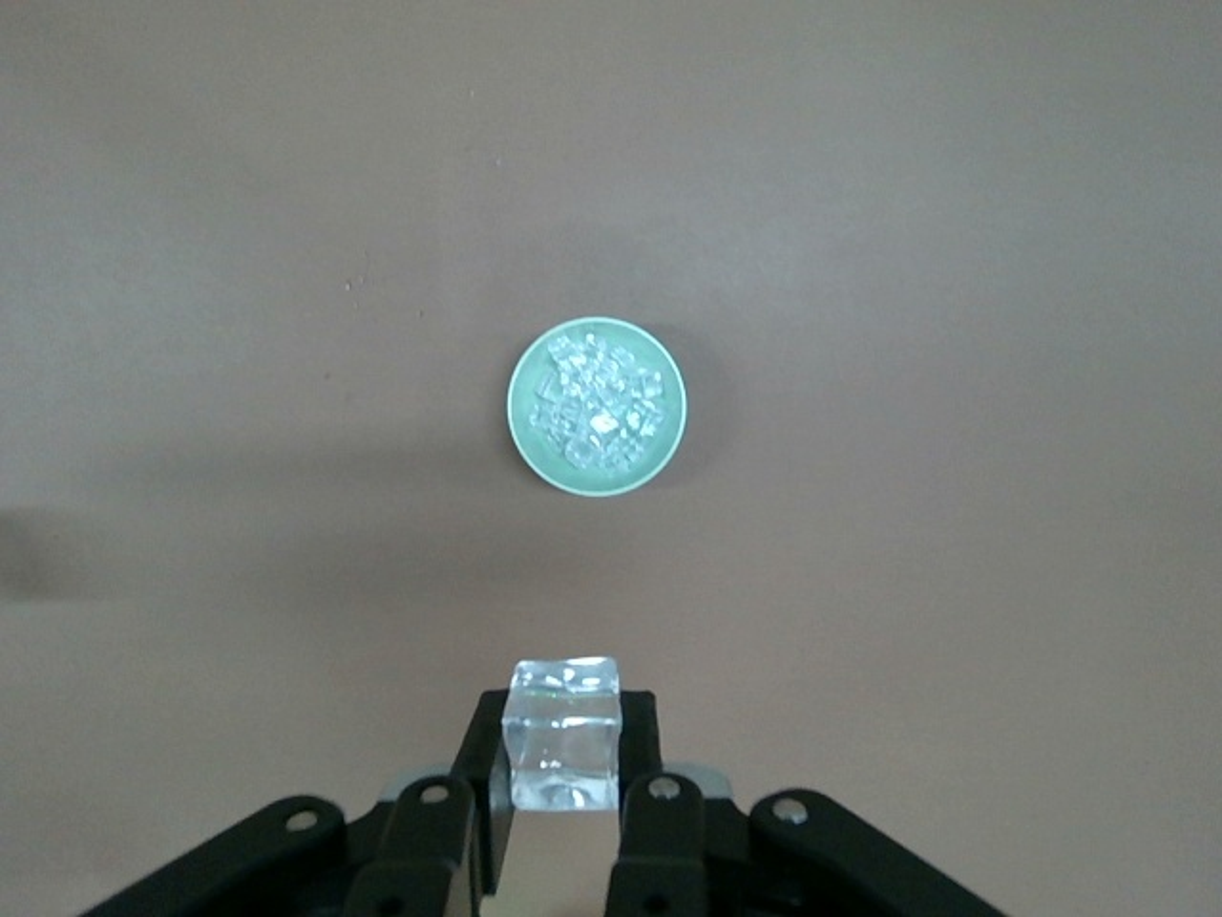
Operator: Choose which is wider in reality, the ice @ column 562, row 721 or the bowl @ column 596, row 405.
Robot: bowl
Operator: The bowl @ column 596, row 405 is staying where it is; to get the ice there, must it go farther from the camera or closer to it?
Robot: farther
Operator: In this photo, which way must the bowl @ column 596, row 405 travel vertically to reach the ice: up or down?
Robot: down
